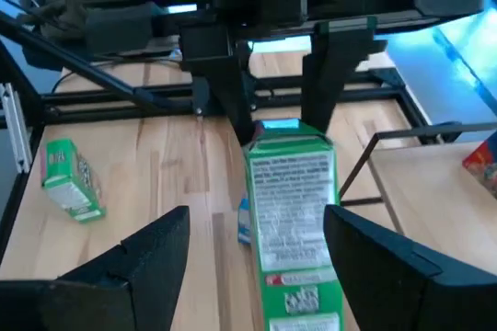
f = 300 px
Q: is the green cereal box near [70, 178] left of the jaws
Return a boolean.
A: true
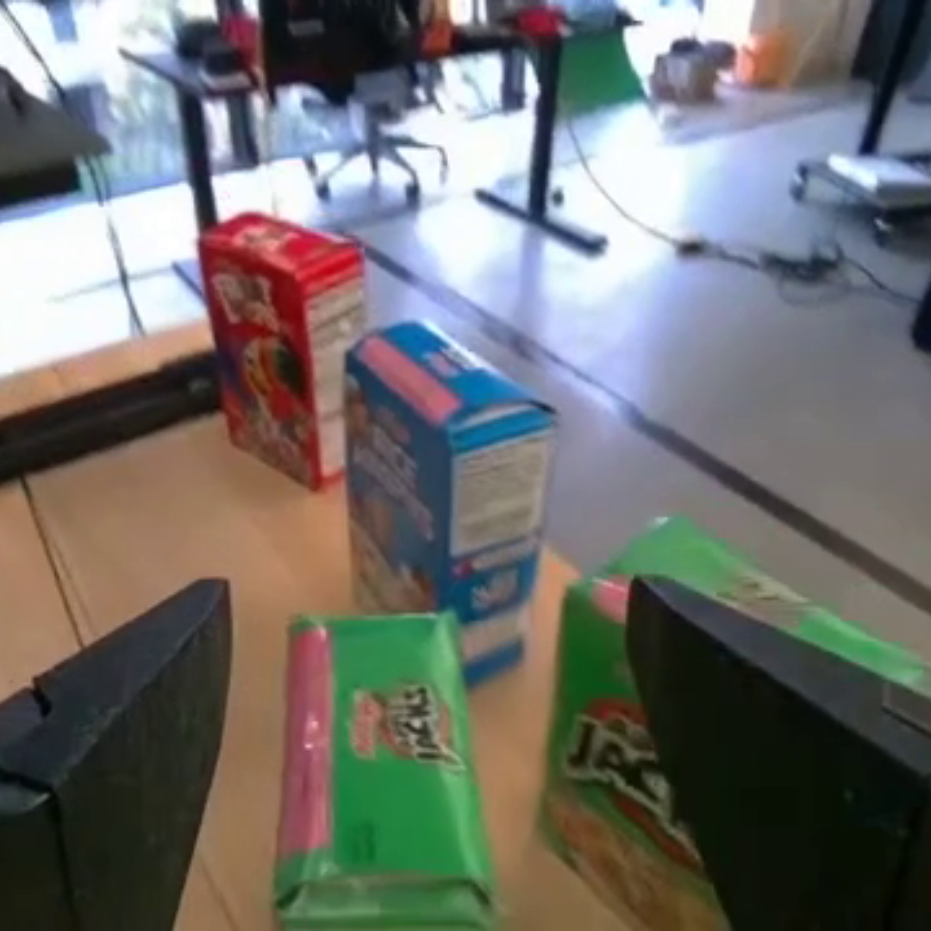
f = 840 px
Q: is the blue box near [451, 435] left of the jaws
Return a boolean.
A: false
